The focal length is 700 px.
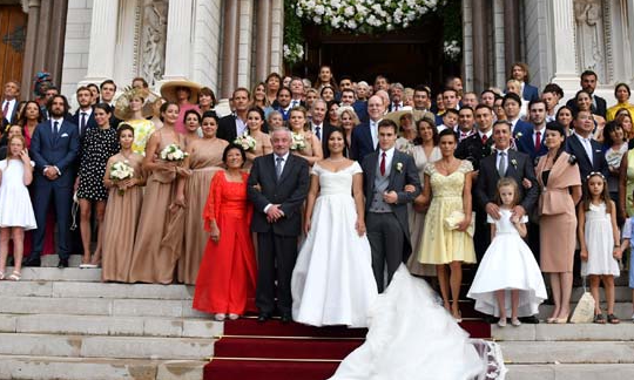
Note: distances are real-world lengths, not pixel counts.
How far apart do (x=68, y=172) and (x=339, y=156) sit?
3.27 meters

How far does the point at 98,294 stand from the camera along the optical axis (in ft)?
23.8

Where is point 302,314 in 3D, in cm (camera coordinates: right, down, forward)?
(-13, 109, 613)

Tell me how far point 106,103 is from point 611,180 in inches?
235

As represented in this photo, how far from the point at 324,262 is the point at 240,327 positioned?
38.9 inches

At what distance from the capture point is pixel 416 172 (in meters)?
6.80

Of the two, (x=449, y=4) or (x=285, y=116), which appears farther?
(x=449, y=4)

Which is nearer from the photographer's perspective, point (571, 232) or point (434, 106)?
point (571, 232)

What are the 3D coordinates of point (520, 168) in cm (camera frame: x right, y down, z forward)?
(194, -21, 680)

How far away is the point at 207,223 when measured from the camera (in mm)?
6732

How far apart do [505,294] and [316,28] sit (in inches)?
457

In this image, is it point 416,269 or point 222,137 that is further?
point 222,137

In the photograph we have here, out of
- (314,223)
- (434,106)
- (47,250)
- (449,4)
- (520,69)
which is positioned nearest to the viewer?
(314,223)

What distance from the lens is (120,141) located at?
7.81m

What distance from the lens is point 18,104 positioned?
31.5ft

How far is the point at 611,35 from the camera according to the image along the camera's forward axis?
44.8 feet

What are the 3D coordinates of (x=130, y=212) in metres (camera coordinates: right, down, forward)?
(-2.02, 0.25, 7.58)

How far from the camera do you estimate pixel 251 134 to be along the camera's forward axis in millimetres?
7653

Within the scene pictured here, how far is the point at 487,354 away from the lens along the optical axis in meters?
5.63

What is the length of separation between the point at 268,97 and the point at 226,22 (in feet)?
18.1

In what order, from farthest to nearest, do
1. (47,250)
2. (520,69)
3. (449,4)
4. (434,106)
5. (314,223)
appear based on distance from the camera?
(449,4)
(434,106)
(520,69)
(47,250)
(314,223)

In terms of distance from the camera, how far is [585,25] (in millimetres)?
13852

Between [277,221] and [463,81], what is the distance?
31.4 ft
